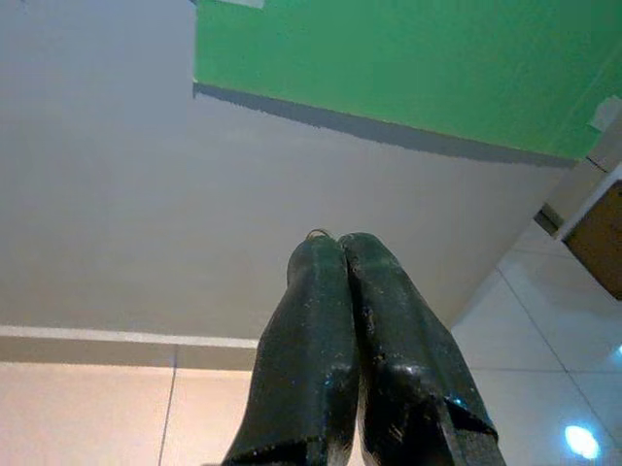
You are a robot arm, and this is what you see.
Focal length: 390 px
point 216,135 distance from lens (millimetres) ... 500
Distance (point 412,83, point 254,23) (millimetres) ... 195
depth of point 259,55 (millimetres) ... 443
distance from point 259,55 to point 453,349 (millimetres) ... 442
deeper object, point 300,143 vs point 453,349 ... point 300,143
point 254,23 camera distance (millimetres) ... 423
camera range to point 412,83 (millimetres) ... 470
